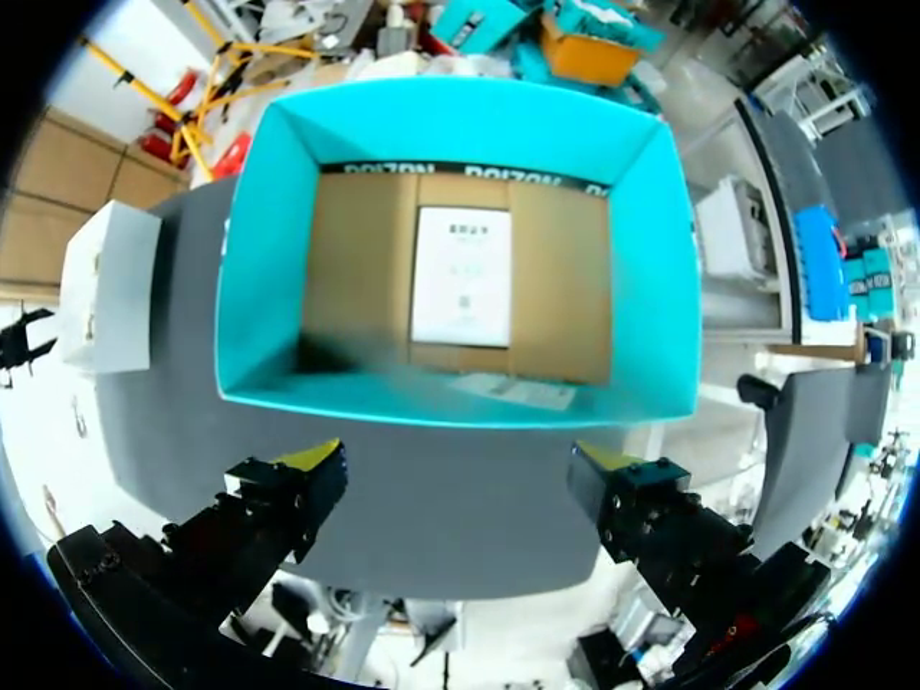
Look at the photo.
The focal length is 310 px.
(1) Which side edge of the image is the teal shoebox close to, right or left?
Solution: left
(2) To push the teal shoebox off the farther of the photo's left and right edges, which side of it do I poke, right or left?
Solution: left
